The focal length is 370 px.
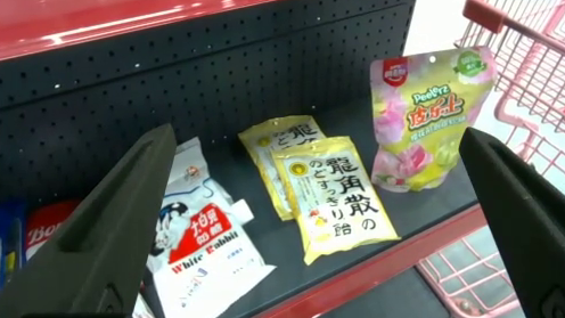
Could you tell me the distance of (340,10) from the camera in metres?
0.58

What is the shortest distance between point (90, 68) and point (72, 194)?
8.04 inches

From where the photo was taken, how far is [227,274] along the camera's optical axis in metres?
0.45

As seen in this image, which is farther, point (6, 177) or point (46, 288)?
point (6, 177)

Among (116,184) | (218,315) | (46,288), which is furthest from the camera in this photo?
(218,315)

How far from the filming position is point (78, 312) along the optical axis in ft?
0.22

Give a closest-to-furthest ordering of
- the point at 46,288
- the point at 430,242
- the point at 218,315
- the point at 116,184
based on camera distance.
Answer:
the point at 46,288
the point at 116,184
the point at 218,315
the point at 430,242

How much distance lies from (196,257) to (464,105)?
1.299ft

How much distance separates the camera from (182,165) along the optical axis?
53.0 cm

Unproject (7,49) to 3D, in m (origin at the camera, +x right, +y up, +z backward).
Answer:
(-0.093, 0.037, -0.127)

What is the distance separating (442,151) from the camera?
1.721ft

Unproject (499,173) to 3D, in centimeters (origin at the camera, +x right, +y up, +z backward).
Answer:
(6.1, -0.4, -10.2)

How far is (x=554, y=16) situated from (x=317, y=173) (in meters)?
0.60

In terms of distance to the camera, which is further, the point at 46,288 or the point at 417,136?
the point at 417,136

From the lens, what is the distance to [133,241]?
95mm

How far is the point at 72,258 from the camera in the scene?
7.8 centimetres

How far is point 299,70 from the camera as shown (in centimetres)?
61.1

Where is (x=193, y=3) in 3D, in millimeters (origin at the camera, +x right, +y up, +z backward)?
(-35, 60, -145)

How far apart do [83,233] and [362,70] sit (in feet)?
2.10

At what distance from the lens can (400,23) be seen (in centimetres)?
64.4

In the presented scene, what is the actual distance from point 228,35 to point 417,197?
0.36 meters

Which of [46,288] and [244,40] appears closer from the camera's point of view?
[46,288]

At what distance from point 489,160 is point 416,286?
2.816 ft
